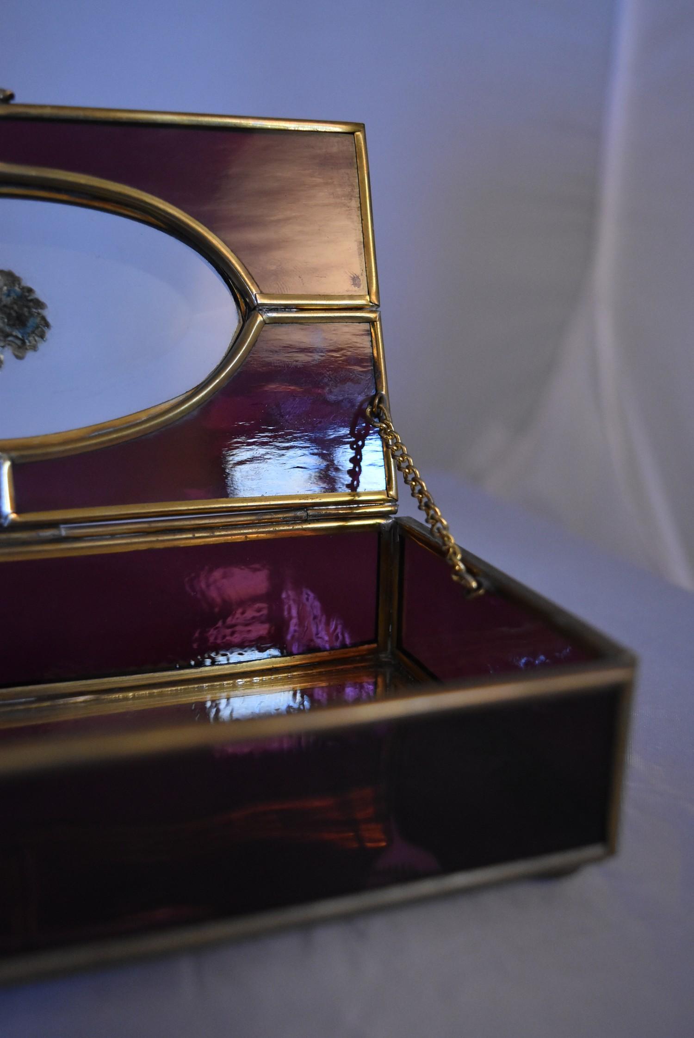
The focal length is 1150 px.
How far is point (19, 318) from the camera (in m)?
0.28
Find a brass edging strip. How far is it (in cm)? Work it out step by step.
Pixel: (383, 388)
Opposite edges: (379, 316), (394, 500)
Size in the image = sqrt((394 - 379)**2 + (500 - 316)**2) = 185 px
Actual size ~ 4.8 cm
Distance from the camera = focal length * actual size / size in the image = 1150 * 4.8 / 185 = 29.8 cm
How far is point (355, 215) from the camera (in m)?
0.30
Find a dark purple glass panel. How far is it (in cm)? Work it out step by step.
Pixel: (240, 433)
Opposite edges: (19, 508), (374, 389)
Size in the image = sqrt((374 - 19)**2 + (508 - 389)**2) = 374 px
Actual size ~ 9.3 cm
Distance from the camera = focal length * actual size / size in the image = 1150 * 9.3 / 374 = 28.6 cm
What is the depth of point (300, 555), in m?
0.29
